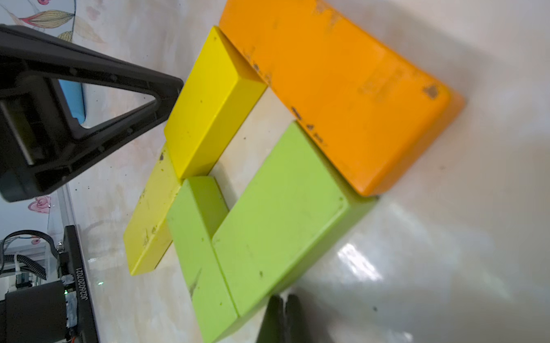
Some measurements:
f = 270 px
Query: Nearer to camera: the spot at pixel column 355, row 256, or the spot at pixel column 189, row 217?
Result: The spot at pixel column 355, row 256.
Query: How far does the camera sit from the spot at pixel column 85, row 156, in cm?
Result: About 13.2 cm.
Query: how far is the spot at pixel column 85, row 156 from the spot at pixel column 189, row 217 in real life
[cm]
Result: About 5.7 cm.
